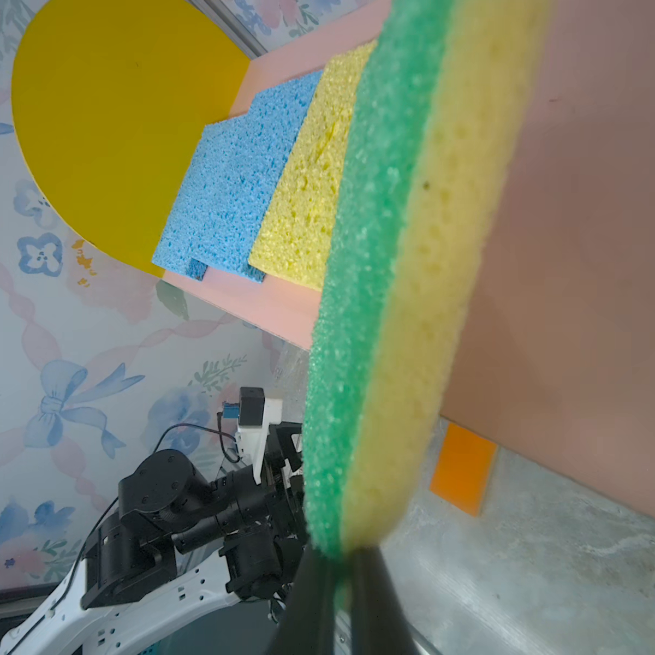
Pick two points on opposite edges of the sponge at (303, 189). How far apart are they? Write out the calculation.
Actual size ≈ 12.5 cm
Edge pixels: (284, 279), (331, 59)
Apparent size = √((331 - 284)² + (279 - 59)²) = 225 px
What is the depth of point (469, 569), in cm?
46.9
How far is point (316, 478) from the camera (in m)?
0.079
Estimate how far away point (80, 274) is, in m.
0.589
